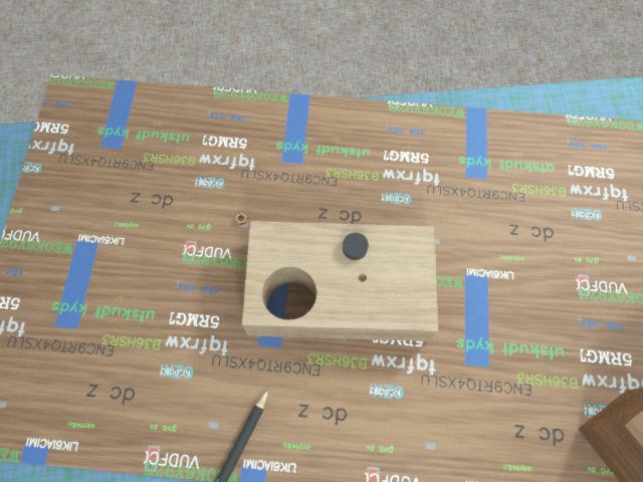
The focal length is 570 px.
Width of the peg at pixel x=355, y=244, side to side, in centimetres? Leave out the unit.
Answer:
2.2
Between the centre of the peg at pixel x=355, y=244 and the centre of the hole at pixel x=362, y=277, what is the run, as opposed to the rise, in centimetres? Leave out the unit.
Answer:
2.7
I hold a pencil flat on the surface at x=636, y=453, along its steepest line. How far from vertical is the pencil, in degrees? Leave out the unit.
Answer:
0
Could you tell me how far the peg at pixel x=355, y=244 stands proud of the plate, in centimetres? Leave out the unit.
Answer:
0.9
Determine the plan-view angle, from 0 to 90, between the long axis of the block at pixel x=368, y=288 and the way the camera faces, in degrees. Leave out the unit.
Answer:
88
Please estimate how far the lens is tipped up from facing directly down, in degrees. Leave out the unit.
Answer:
20
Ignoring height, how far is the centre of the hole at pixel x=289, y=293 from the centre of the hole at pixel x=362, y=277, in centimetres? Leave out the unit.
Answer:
6.2
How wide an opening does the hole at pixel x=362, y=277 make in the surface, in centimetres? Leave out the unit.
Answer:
0.7
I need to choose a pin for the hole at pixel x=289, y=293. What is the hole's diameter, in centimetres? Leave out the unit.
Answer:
4.6
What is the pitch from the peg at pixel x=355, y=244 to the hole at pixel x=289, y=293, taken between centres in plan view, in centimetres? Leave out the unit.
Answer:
6.8
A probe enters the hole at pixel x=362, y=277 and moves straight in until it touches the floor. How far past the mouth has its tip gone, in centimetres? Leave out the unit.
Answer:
0.5
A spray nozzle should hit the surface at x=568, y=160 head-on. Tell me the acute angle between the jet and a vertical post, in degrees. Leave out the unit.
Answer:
0
